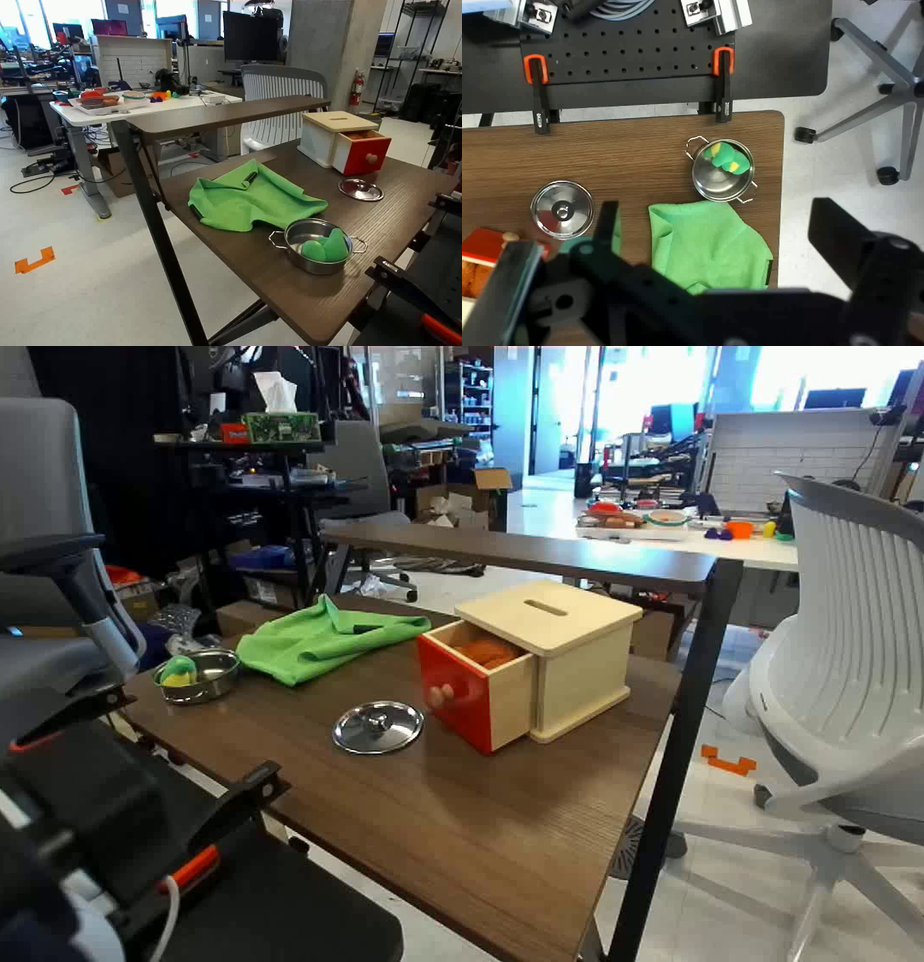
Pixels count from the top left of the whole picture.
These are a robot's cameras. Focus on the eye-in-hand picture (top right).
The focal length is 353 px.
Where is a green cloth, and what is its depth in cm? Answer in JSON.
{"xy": [707, 235], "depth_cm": 56.6}
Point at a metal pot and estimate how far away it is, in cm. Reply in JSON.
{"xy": [712, 182], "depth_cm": 53.8}
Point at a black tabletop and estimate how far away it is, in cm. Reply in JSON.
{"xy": [782, 63], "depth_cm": 52.5}
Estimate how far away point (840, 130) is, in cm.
117.9
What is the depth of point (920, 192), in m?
1.339
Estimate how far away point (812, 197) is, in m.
1.302
